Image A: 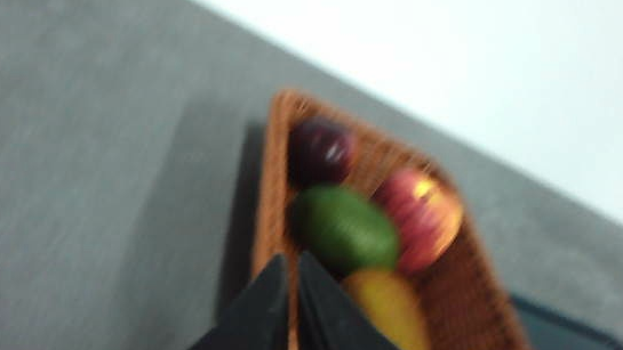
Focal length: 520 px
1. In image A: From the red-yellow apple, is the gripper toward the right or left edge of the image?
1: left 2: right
1
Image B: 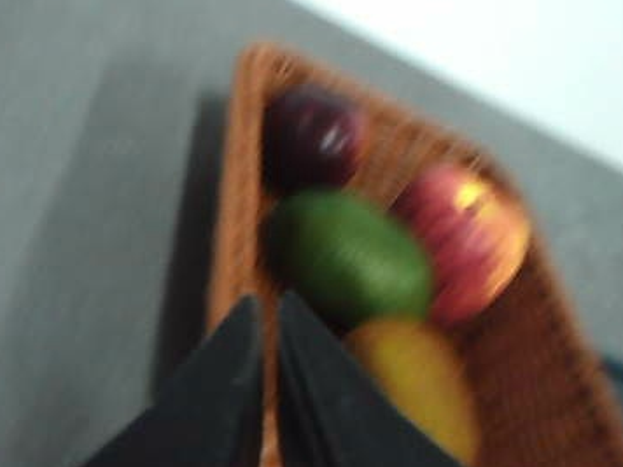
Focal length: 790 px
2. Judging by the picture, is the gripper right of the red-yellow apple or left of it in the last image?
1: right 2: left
2
